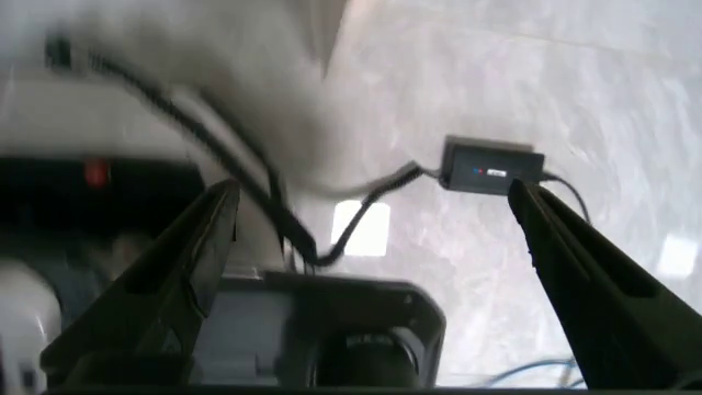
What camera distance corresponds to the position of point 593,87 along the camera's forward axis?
2.532ft

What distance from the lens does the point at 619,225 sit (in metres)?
0.835

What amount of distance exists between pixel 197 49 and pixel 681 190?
3.617ft

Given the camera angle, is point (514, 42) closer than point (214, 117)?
No

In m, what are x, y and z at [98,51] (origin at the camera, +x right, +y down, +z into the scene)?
(-0.466, -0.270, 0.665)

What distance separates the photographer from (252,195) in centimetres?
51.8

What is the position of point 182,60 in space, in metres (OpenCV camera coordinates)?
(-0.318, -0.258, 0.685)

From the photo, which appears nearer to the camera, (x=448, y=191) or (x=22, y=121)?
(x=22, y=121)

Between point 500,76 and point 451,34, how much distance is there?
5.34 inches

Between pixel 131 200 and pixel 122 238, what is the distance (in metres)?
0.056

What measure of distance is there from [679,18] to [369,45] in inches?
26.29

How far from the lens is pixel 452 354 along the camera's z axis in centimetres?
86.5

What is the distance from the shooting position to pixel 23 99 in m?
0.445

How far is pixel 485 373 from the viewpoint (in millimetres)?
884

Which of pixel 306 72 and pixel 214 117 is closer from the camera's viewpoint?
pixel 214 117

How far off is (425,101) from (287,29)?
12.05 inches

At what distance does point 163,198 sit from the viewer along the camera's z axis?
1.611 ft

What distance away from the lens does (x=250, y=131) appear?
28.47 inches

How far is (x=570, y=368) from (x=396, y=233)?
0.590 metres

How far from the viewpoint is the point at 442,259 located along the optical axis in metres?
0.813

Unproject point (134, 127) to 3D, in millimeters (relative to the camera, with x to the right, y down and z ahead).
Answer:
(-279, -89, 466)
